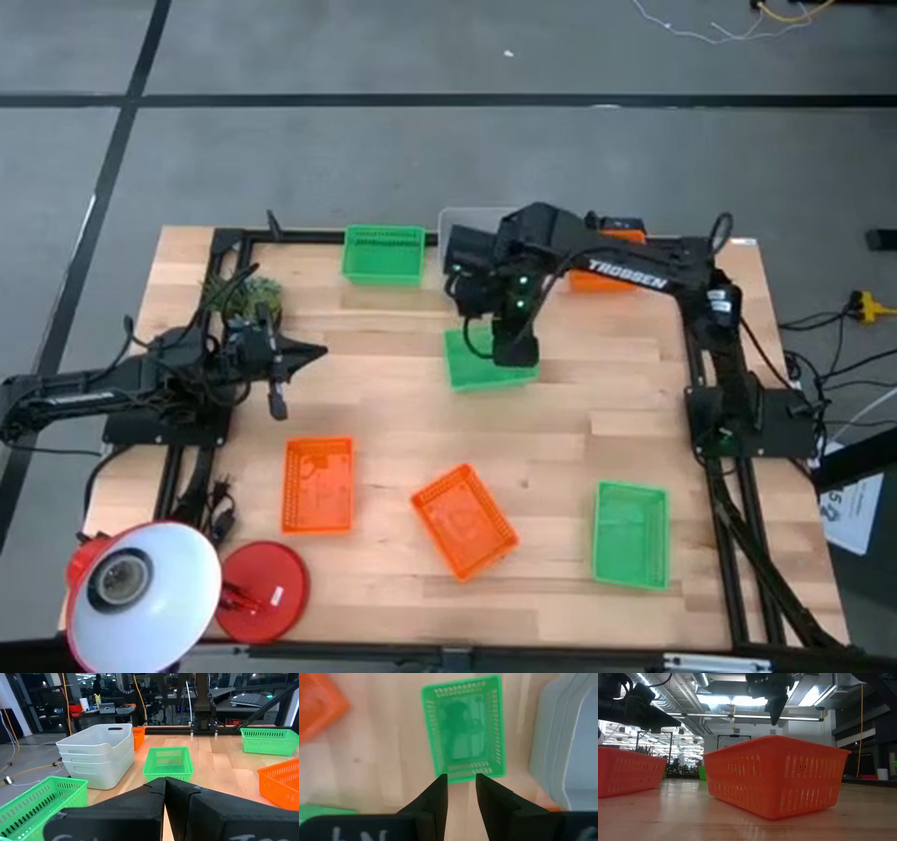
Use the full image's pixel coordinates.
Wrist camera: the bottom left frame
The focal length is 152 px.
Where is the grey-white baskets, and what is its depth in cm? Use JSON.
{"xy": [101, 753], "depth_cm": 34.1}
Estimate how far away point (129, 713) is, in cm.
226.8
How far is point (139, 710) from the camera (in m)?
2.764
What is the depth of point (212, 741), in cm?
64.9
